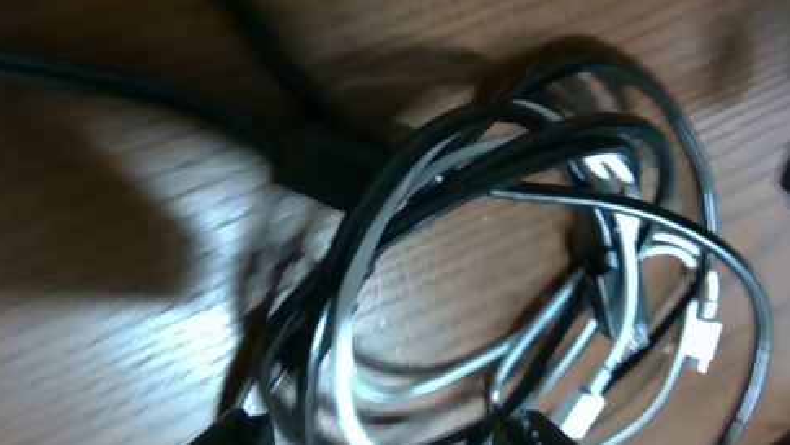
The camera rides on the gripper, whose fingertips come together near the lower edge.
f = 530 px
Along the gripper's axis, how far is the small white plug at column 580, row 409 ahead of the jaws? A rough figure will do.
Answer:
Around 7 cm to go.
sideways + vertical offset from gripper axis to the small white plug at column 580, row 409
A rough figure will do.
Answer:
It's 7 cm right and 6 cm down.
